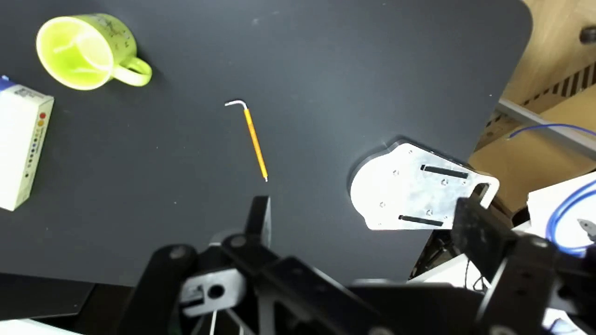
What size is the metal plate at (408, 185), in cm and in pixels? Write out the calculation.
Physical size ≈ 29.3 cm
Opposite edges: (350, 185), (498, 185)
Size in pixels = 498 − 350 = 148 px
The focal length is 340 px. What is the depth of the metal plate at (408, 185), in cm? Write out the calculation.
Distance = focal length × physical size / size in pixels = 340 × 29.3 / 148 = 67.3 cm
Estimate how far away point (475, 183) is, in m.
0.66
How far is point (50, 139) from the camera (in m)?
0.57
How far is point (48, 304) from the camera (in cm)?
89.4
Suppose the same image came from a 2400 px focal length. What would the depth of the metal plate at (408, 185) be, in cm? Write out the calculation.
Distance = focal length × physical size / size in pixels = 2400 × 29.3 / 148 = 475.1 cm
